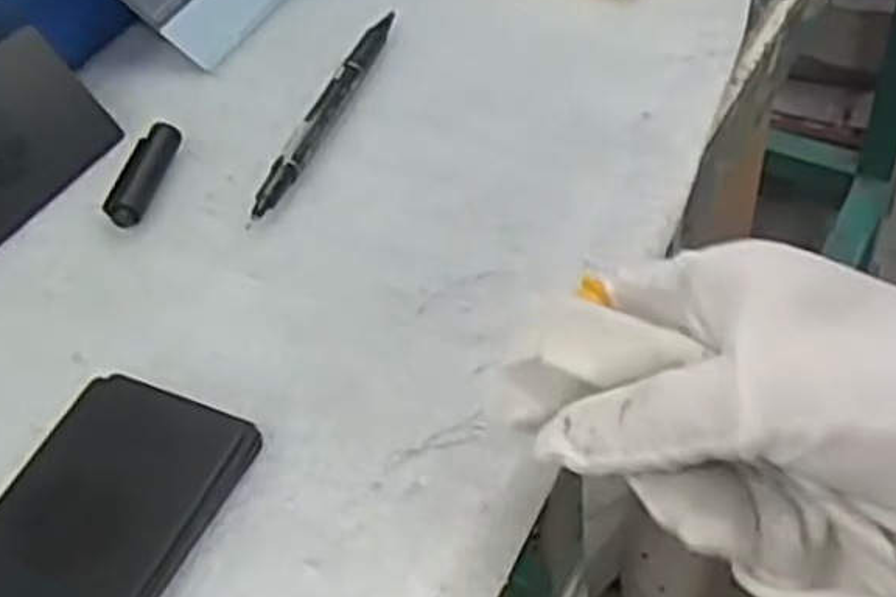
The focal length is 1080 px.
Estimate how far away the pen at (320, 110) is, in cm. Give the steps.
Opposite edges: (394, 12), (251, 219)
Real size across the view ≈ 9.7 cm
Apparent size = √((394 − 251)² + (219 − 12)²) = 252 px
Distance from the camera = focal length × real size ÷ apparent size = 1080 × 9.7 ÷ 252 = 41.6 cm
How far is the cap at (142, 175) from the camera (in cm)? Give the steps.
Opposite edges: (169, 124), (113, 225)
Real size across the view ≈ 4.2 cm
Apparent size = √((169 − 113)² + (225 − 124)²) = 115 px
Distance from the camera = focal length × real size ÷ apparent size = 1080 × 4.2 ÷ 115 = 39.4 cm
